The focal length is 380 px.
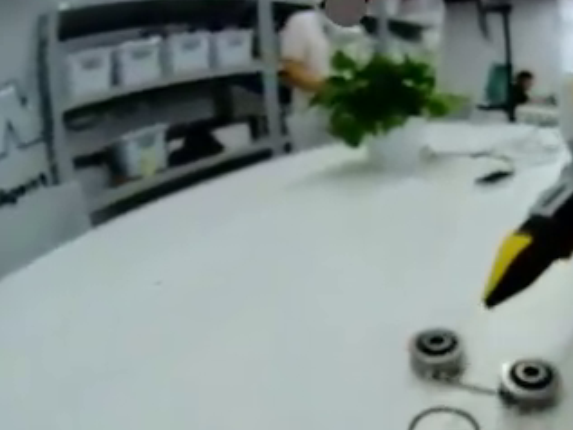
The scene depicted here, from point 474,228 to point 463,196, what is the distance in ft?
0.542

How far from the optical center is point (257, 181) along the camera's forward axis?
1.087 metres

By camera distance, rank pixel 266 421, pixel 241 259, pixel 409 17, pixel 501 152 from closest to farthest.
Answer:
pixel 266 421 < pixel 241 259 < pixel 501 152 < pixel 409 17

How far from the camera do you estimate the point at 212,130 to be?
9.259 feet

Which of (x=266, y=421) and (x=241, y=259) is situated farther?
(x=241, y=259)

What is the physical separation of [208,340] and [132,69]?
7.150ft

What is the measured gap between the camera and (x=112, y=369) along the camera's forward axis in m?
0.341

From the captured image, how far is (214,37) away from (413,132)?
1.907 m

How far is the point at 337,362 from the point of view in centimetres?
28.5

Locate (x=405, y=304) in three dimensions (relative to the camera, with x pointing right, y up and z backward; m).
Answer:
(0.111, -0.084, -0.341)

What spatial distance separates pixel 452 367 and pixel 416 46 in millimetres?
4828

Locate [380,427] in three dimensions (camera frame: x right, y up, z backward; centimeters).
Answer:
(5.3, -13.4, -21.0)

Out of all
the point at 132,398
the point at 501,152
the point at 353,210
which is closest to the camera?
the point at 132,398

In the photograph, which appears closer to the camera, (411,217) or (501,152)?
(411,217)

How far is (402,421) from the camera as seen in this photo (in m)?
0.210

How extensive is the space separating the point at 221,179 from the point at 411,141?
2.015ft

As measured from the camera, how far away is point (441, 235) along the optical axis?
47.8cm

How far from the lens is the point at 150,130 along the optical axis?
7.909ft

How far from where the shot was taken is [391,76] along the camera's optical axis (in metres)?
0.843

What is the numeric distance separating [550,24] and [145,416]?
576.2 cm

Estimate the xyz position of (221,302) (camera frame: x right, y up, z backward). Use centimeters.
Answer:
(-7.7, -9.6, -42.9)

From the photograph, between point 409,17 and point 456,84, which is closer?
point 409,17

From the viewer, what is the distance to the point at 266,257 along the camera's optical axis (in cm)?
52.5
